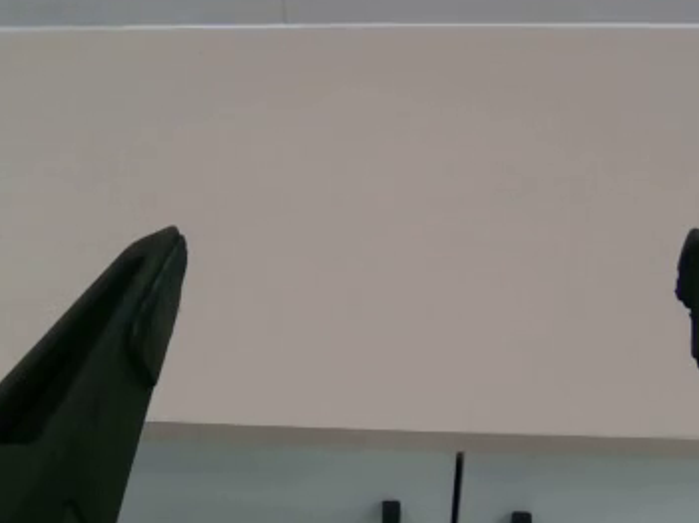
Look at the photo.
How far back is the spot at (289, 32) relative to the spot at (518, 170), as seen by the camera?
a: 11 cm
b: 21 cm
b: 21 cm

How far back is the spot at (441, 195) relative to the spot at (580, 372), as seen by the camera?
a: 8 cm
b: 13 cm
c: 19 cm
b: 13 cm

Between the spot at (496, 458) and the spot at (265, 255), which is at greater depth?
a: the spot at (265, 255)
b: the spot at (496, 458)
a: the spot at (265, 255)

Estimate depth: the spot at (206, 474).
a: 14 cm
b: 24 cm
c: 8 cm
d: 41 cm
d: 41 cm

